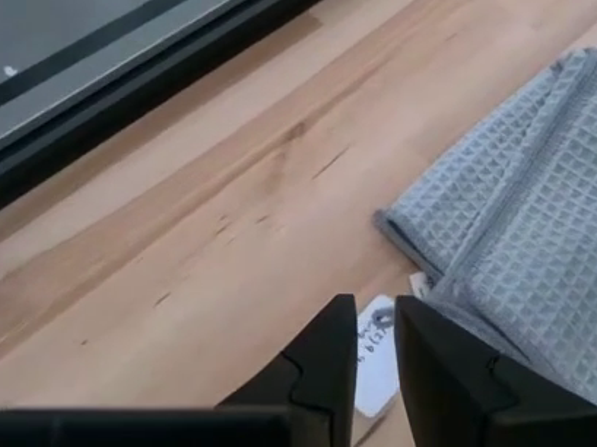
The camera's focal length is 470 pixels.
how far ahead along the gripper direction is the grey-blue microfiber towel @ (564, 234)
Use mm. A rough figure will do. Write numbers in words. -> one hundred thirty millimetres
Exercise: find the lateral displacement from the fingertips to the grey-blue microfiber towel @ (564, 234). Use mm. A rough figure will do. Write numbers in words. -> right: one hundred seven millimetres
